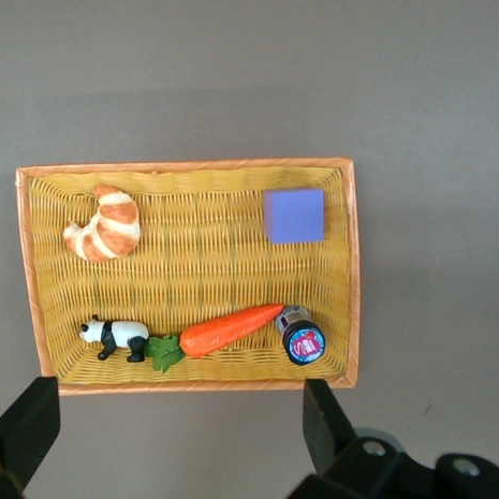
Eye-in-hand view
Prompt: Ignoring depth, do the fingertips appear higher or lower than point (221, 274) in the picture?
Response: The fingertips are lower in the picture.

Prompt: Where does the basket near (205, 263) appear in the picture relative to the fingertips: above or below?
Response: In the picture, the basket near (205, 263) is above the fingertips.

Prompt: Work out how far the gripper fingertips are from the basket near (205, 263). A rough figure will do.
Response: Right now, the basket near (205, 263) is 392 millimeters from the gripper tips.

